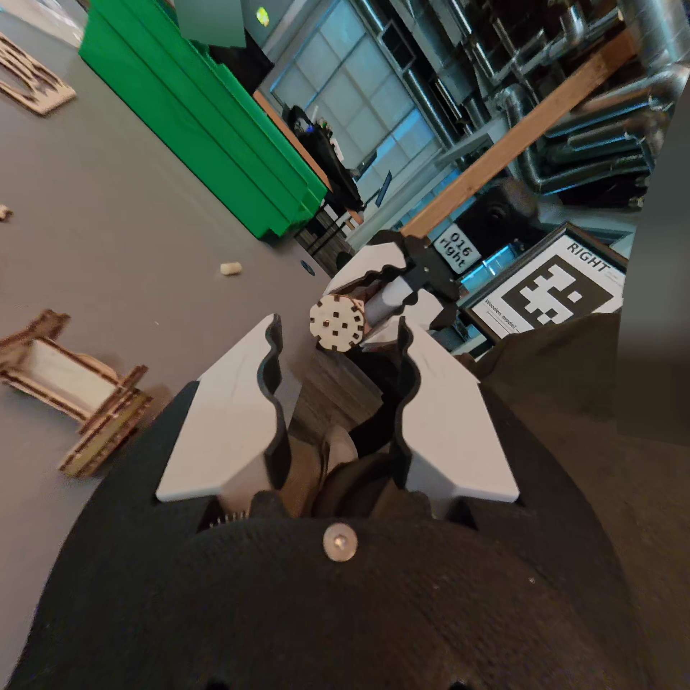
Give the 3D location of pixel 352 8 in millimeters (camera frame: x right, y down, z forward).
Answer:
(128, -5583, 4807)

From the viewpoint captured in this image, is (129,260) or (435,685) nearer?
(435,685)

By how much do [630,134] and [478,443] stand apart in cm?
301.1

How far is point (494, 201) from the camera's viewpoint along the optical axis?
22.4 cm

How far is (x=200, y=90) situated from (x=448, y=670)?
0.467 m

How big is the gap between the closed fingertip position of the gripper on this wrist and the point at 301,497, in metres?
0.194

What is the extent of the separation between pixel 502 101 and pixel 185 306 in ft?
14.375

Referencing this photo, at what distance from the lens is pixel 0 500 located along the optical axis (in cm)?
9.1

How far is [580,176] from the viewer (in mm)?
2813

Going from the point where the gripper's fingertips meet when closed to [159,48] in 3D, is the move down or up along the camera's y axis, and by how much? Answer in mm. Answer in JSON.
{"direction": "up", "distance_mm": 301}

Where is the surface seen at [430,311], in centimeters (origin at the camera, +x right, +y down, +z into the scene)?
(6.5, -2.6, 22.2)

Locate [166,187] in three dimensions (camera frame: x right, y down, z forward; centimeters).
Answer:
(-18.1, -15.9, 29.2)

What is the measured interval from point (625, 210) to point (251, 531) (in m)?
3.991

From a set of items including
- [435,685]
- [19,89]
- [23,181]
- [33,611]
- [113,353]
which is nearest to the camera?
[435,685]

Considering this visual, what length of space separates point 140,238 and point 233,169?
7.79 inches

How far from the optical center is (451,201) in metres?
2.501

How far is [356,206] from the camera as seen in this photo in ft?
4.952

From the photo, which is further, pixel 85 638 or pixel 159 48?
pixel 159 48

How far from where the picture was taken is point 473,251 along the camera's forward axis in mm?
258

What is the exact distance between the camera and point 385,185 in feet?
9.196

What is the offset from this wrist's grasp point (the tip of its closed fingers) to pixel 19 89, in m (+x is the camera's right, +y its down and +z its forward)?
(-0.240, -0.174, 0.061)

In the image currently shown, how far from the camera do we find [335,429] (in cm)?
37.9

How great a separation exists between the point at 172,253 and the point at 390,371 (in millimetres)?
277

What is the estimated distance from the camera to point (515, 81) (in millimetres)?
3314

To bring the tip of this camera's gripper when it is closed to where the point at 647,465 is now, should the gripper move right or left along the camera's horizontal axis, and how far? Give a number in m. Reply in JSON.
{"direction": "right", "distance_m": 0.179}

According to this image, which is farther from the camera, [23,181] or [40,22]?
[40,22]

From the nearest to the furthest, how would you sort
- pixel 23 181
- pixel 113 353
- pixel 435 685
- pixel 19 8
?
1. pixel 435 685
2. pixel 113 353
3. pixel 23 181
4. pixel 19 8
